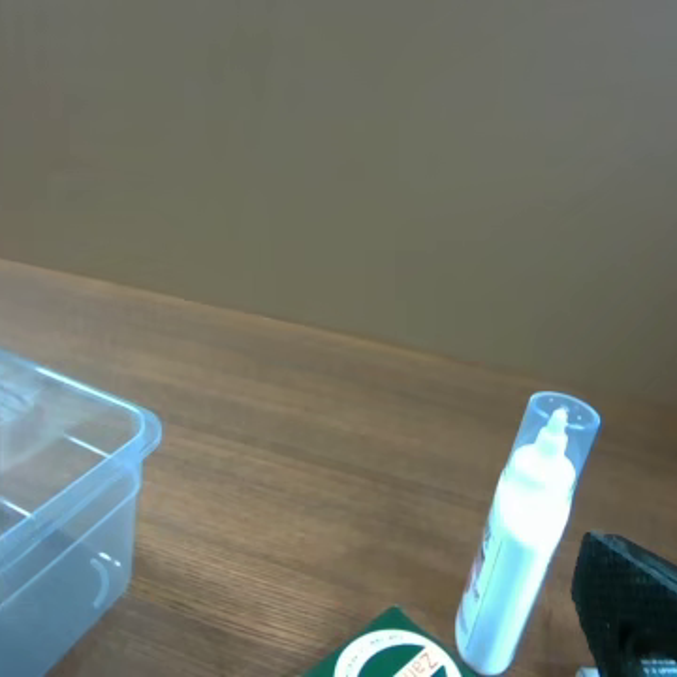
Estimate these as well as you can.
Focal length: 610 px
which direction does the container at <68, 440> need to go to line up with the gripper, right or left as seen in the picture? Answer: right
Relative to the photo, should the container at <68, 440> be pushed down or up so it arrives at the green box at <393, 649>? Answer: down
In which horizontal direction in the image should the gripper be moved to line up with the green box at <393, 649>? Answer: right
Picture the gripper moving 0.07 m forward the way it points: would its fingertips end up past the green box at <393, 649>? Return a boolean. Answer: False
